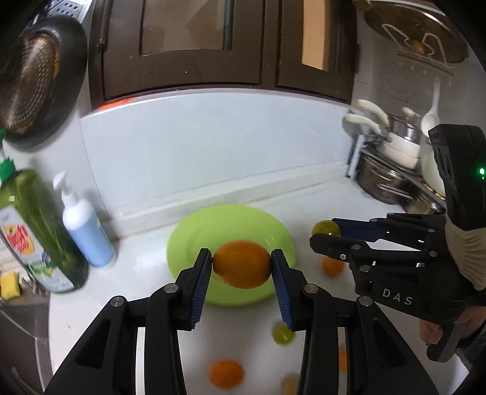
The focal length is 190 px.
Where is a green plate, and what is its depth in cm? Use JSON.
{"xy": [213, 227], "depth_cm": 36.3}
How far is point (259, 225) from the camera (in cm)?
36.6
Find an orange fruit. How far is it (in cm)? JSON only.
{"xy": [242, 262], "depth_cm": 10.5}
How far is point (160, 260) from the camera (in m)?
0.299
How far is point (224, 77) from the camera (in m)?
0.326
